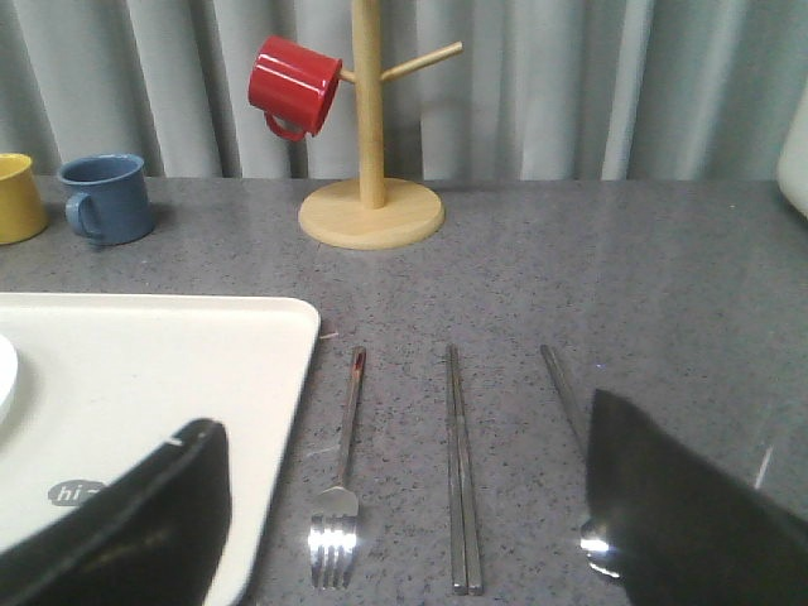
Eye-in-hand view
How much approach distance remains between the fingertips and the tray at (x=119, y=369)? 29.1 centimetres.
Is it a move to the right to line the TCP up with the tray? No.
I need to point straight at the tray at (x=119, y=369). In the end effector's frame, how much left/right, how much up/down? 20.2 centimetres to the left and 13.6 centimetres down.
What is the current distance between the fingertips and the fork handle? 32.3 centimetres.
